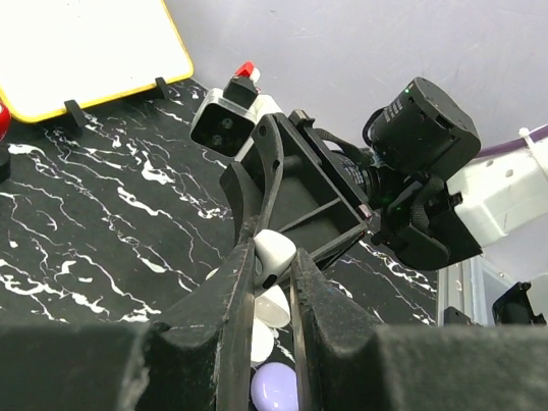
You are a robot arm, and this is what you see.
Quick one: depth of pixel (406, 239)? About 32.9 cm from the camera.
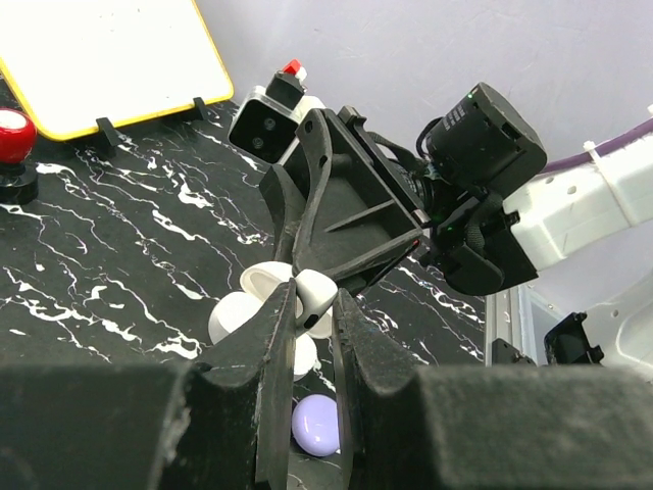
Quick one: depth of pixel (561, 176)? About 28.9 cm from the camera.
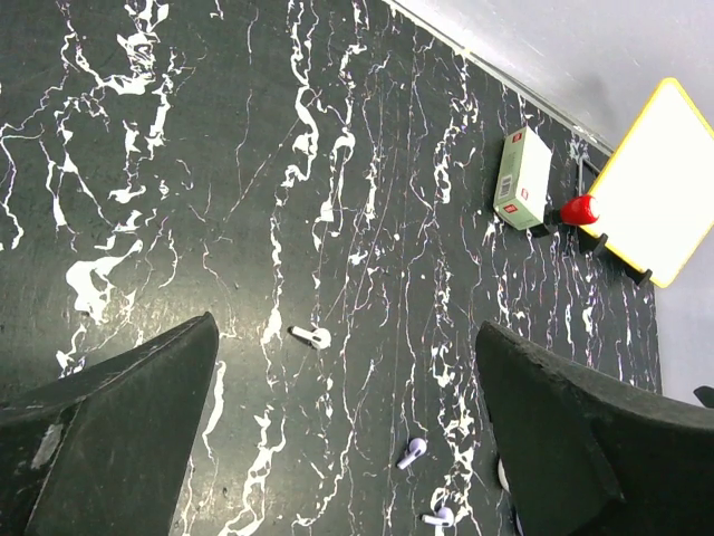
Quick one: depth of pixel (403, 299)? About 41.5 cm from the camera.
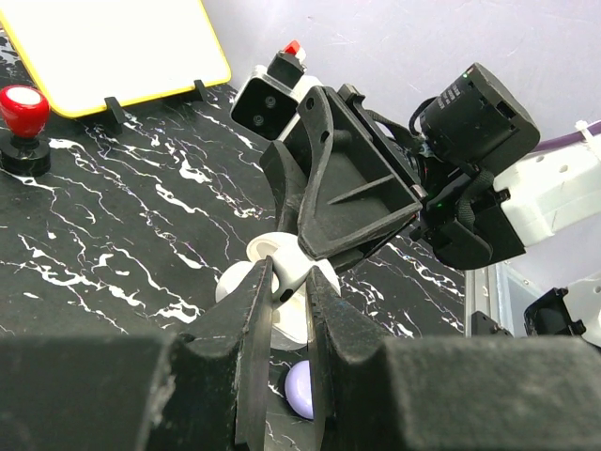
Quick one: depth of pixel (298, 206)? About 21.4 cm from the camera.
